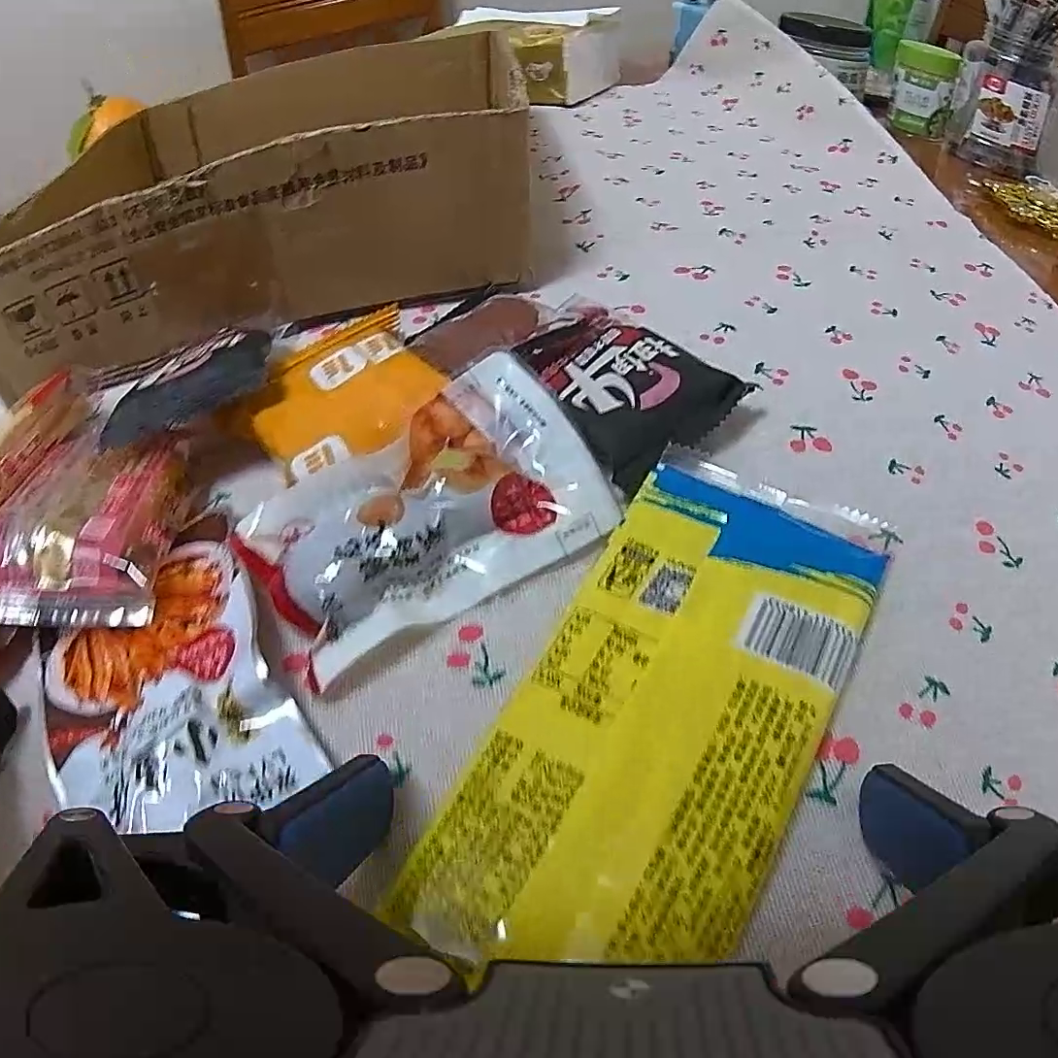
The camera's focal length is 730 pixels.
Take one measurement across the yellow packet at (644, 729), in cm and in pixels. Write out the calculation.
True span ≈ 6.4 cm
Opposite edges: (537, 663), (788, 819)
Span in the image = √((788 − 537)² + (819 − 663)²) = 296 px
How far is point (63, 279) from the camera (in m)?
0.192
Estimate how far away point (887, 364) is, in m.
0.243
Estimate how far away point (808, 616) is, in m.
0.169
